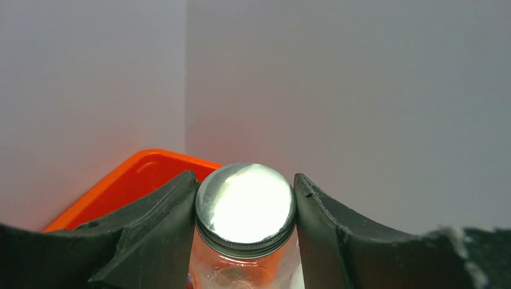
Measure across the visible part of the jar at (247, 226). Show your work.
True span ≈ 4.7 cm
Opposite edges: (196, 226), (294, 226)
Span in the image = 294 - 196 = 98 px
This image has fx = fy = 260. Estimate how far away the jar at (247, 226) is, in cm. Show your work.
Depth = focal length · true span / span in the image = 260 · 4.7 / 98 = 12.5 cm
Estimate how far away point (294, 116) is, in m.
0.566
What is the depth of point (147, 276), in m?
0.079
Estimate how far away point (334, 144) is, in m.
0.578
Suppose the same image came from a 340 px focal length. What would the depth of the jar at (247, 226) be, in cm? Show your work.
Depth = focal length · true span / span in the image = 340 · 4.7 / 98 = 16.3 cm
